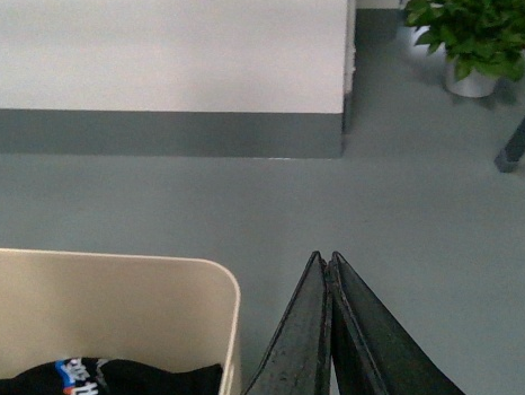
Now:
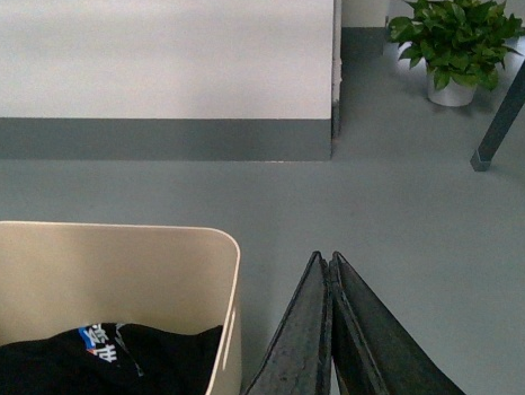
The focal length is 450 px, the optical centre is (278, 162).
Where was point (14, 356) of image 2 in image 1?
out of view
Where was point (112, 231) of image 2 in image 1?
[89, 261]
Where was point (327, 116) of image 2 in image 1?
[338, 110]
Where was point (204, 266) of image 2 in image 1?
[199, 301]
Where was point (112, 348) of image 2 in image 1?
[93, 386]
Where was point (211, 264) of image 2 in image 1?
[207, 299]
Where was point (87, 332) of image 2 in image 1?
[65, 367]
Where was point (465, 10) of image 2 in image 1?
out of view
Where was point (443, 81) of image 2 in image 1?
[464, 70]
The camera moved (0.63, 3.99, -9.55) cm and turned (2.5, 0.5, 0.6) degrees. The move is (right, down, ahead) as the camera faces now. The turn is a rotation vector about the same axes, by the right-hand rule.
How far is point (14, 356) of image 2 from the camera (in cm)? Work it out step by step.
Match in image 1: out of view, so can't triangulate
Depth by eye ≈ 57.7 cm
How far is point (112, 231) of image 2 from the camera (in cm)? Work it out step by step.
Match in image 1: (89, 261)
Lens distortion: small
With the camera's turn undone = (89, 261) rotated by (-2.5, -0.5, -0.6) degrees = (83, 284)
Shift in y = 284 - 231 = 53 px
Pixels from centre = 284 - 162 = 122 px
Depth = (focal length · move down - pixels from centre · move ahead) / shift = (450 · 3.99 - 122 · (-9.55)) / 53 = (1795.5 - (-1165.1)) / 53 = 2960.6 / 53 = 55.9 cm
